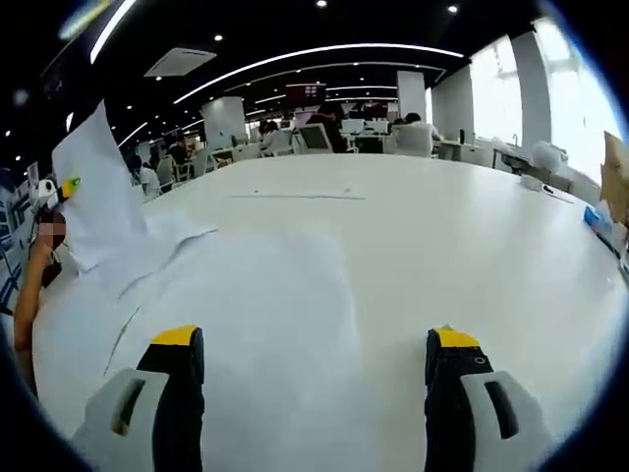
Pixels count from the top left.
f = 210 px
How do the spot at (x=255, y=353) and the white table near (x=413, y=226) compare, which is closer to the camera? the spot at (x=255, y=353)
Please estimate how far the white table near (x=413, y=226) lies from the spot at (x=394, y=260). 82 mm
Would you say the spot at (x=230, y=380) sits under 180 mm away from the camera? yes
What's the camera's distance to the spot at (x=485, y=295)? 129 mm
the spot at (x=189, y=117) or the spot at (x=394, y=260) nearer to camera the spot at (x=394, y=260)
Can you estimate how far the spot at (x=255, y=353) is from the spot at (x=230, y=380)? 26 mm
